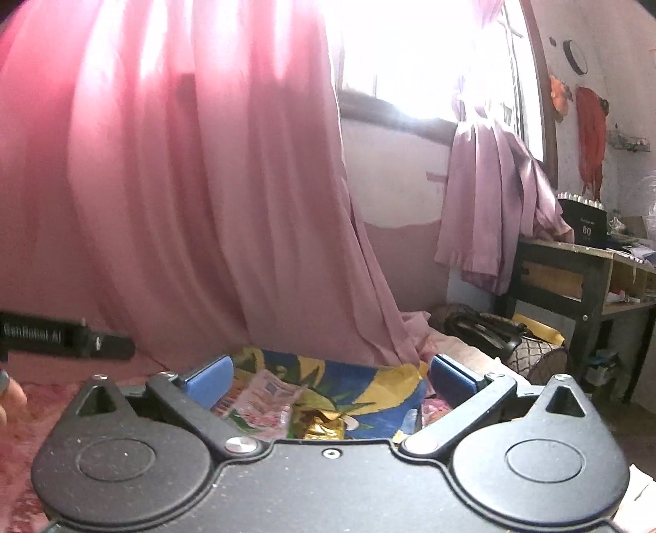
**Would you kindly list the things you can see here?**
I can see pink curtains, a window, a gripper, some packets, a patterned cloth, a bag and a cluttered table.

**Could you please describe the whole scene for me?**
A dark gripper with blue-tipped jaws is in the foreground, with a few shiny packets lying on a colourful patterned cloth just beyond it. Long pink curtains hang by a bright window behind. On the right, a cluttered table stands near a wall with a few things hanging on it.

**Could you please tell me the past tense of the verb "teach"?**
Taught

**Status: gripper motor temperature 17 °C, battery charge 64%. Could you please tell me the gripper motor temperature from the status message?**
17 °C

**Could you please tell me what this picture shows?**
It shows a gripper's view of a room with packets on a colourful cloth, pink curtains at a bright window and a cluttered table to the right.

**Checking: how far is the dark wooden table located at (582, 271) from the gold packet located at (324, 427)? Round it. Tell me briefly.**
The distance is about 27 in.

